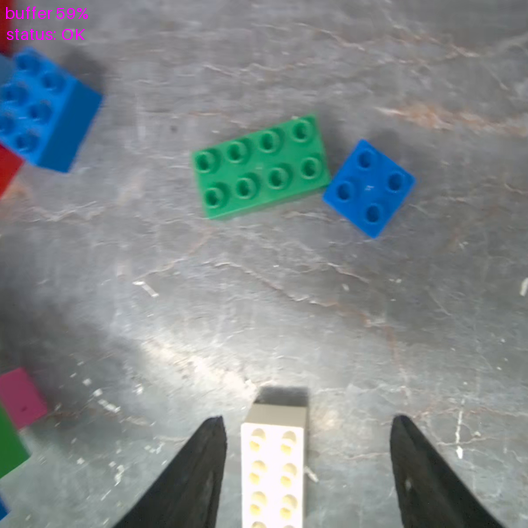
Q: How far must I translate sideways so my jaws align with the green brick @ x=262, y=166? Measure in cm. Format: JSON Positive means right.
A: {"right_cm": -2.2}
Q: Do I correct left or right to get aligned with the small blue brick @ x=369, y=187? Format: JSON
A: {"value": "right"}
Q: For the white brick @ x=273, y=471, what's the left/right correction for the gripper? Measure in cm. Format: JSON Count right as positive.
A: {"right_cm": -1.8}
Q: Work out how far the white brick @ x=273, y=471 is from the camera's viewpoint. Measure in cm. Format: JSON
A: {"value_cm": 15.1}
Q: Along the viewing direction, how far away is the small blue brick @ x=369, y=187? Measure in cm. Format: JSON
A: {"value_cm": 13.6}
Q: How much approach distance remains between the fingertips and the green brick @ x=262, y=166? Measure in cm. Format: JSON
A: {"value_cm": 8.3}
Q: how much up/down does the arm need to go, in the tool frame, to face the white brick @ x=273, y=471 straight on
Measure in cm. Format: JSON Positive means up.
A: {"up_cm": -6.8}
